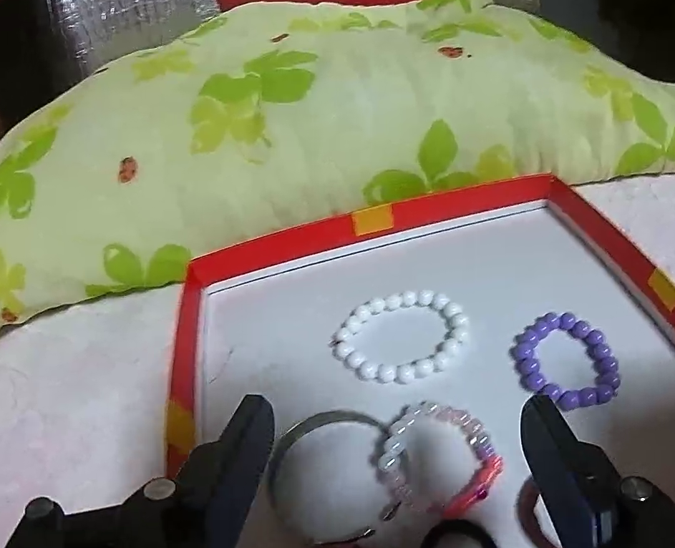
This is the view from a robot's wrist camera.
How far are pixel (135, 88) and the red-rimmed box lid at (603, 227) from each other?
37.7 centimeters.

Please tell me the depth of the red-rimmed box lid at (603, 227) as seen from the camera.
24.1 centimeters.

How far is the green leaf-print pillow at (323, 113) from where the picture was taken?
28.9 centimeters.

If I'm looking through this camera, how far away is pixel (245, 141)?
29.1 centimeters.

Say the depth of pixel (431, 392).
20.0 centimeters.

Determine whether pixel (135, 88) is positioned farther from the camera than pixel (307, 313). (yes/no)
Yes.

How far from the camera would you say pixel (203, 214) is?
29.1 centimeters.

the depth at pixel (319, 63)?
31.1 centimeters.

